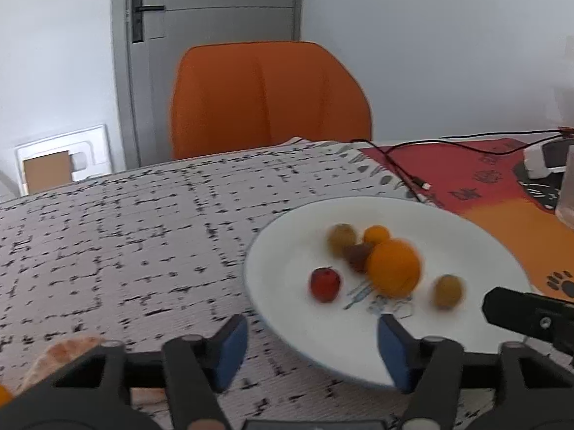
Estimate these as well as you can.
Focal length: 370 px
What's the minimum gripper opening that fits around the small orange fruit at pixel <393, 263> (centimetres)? 4.0 cm
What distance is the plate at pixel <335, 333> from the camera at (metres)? 0.239 m
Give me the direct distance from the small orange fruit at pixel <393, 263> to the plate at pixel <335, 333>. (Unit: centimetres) 6.4 cm
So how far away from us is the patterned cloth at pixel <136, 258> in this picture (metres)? 0.294 m
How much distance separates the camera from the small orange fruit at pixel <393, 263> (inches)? 10.0 in
